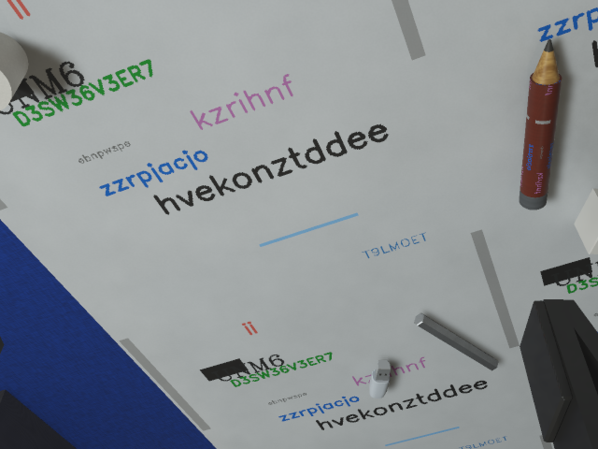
- the marker seen at (540,130) depth from viewpoint: 12.4 inches
- Euclidean the marker seen at (540,130)–the spot at pixel (232,185): 6.0 inches
- the plug seen at (379,380) camera depth: 17.5 inches
- depth of the spot at pixel (377,196): 14.1 inches
- distance from the plug seen at (379,380) to the spot at pixel (520,60): 8.9 inches
- the spot at pixel (520,60) camera range: 12.1 inches
- the spot at pixel (232,185) compared to the spot at pixel (509,392), nearer: The spot at pixel (232,185)
